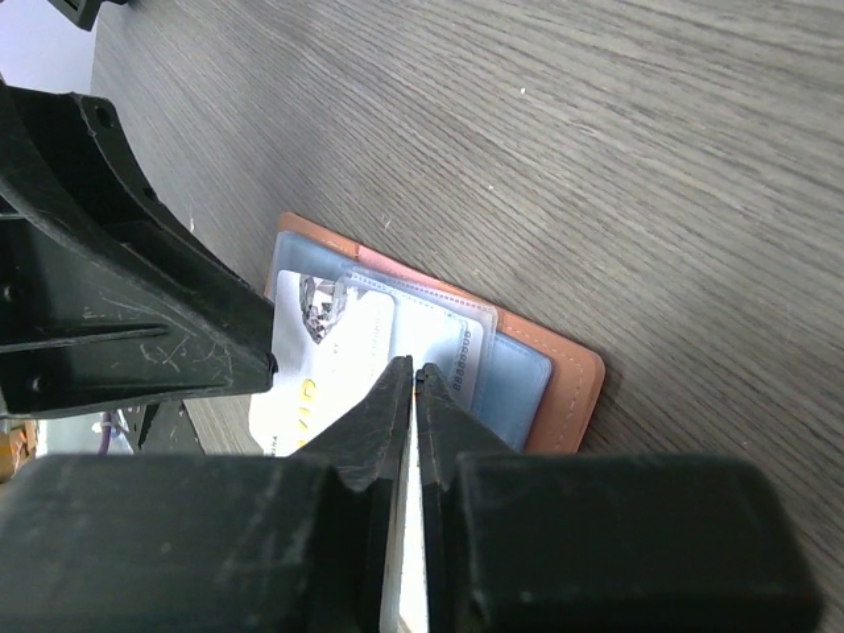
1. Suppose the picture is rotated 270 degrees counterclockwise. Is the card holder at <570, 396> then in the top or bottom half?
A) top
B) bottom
B
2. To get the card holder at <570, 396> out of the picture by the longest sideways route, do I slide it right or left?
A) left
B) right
A
